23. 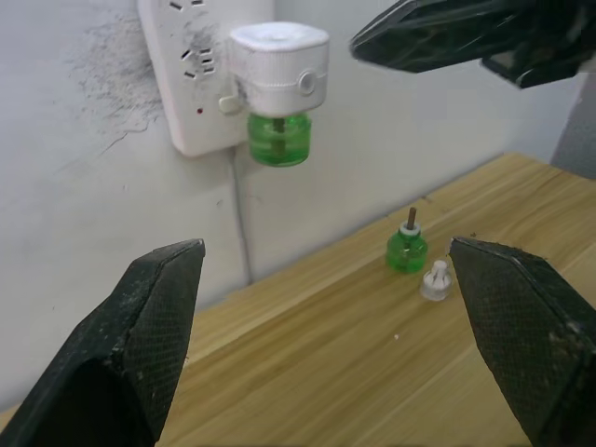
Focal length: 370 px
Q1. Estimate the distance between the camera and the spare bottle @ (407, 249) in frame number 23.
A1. 16.1 in

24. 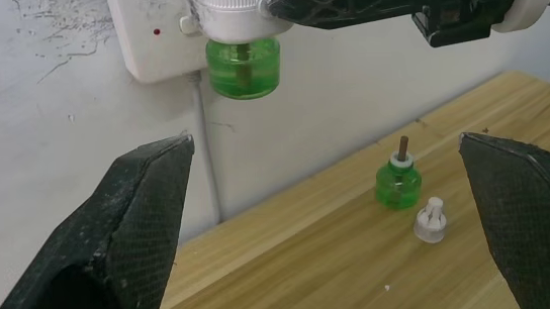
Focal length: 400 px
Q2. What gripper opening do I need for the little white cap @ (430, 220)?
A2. 1.1 in

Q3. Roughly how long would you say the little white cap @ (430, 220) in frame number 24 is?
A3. 1.6 in

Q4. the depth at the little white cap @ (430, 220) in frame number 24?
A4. 14.4 in

